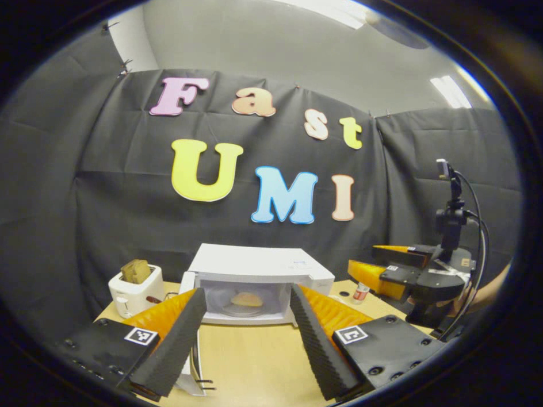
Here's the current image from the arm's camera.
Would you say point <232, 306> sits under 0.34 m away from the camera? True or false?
false
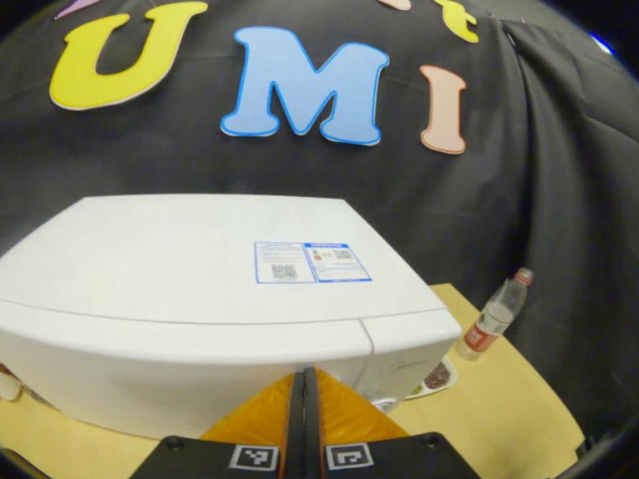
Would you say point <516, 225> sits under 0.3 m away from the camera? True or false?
false
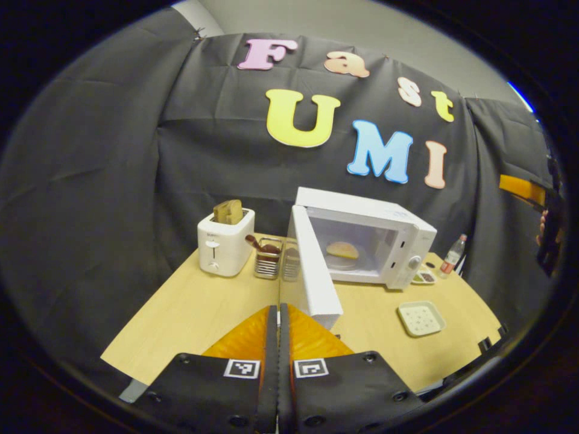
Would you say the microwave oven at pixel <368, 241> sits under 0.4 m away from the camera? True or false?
false
